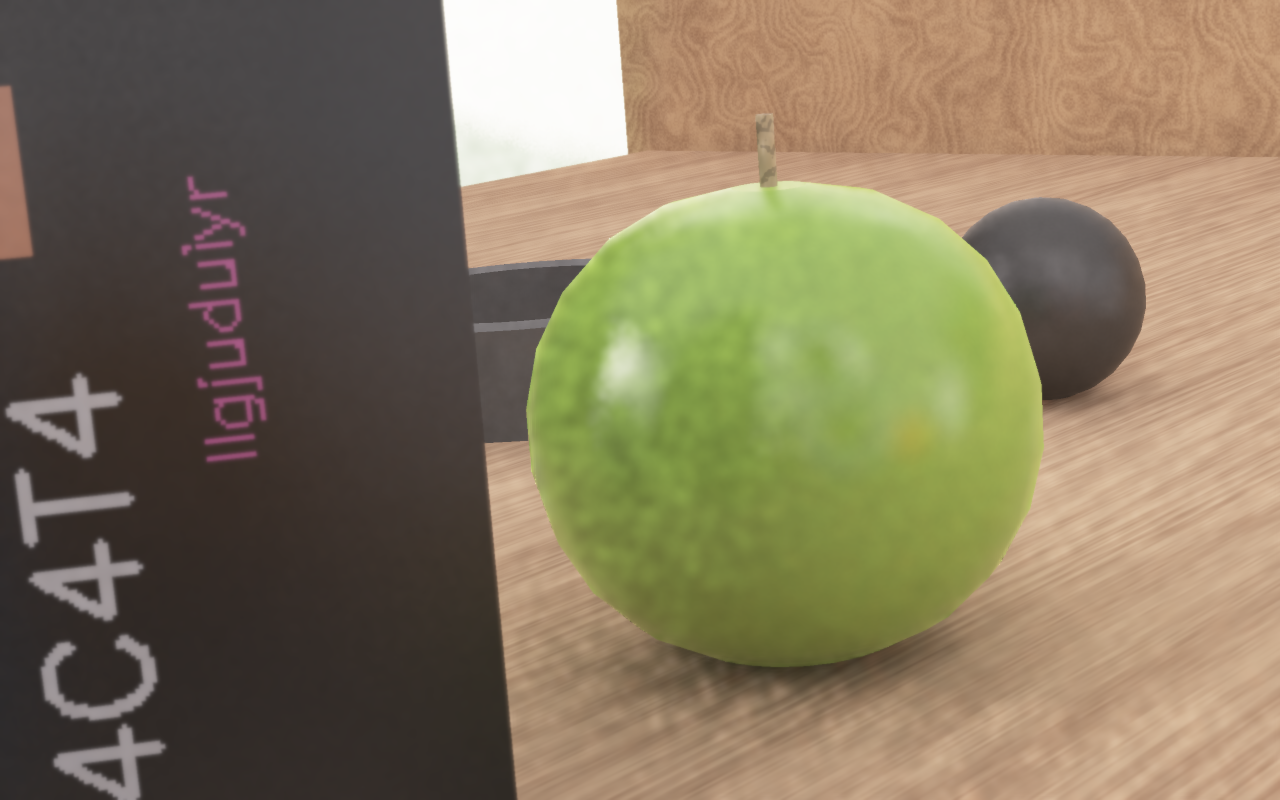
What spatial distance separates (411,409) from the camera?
16.7 cm

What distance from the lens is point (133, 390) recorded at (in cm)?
16.3

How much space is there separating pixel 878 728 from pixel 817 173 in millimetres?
636

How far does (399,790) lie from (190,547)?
0.025m

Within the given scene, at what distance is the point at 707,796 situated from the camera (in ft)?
0.927

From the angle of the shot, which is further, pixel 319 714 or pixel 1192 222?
pixel 1192 222

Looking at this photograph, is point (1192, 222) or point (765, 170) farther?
point (1192, 222)

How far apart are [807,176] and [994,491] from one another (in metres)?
0.617

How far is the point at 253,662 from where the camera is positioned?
6.64 inches

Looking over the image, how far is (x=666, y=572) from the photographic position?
304 millimetres

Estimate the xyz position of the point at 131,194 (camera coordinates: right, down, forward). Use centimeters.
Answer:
(-3.6, -1.4, 16.1)

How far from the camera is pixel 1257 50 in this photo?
2.811ft

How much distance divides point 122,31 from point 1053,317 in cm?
32.6

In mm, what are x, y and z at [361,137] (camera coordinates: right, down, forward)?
(-20, -19, 163)

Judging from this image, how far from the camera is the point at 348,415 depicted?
0.166m

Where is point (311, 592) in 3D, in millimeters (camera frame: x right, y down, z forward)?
(-24, 14, 169)

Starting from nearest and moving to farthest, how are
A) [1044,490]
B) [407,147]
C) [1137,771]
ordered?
[407,147] → [1137,771] → [1044,490]

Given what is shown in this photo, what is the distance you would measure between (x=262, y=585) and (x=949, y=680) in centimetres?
16.8

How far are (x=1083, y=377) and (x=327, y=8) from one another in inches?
13.05

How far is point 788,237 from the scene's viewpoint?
11.98 inches

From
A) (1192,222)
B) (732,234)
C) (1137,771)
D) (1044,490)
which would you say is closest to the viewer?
(1137,771)

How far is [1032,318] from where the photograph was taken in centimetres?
46.3

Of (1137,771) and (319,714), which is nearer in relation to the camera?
(319,714)
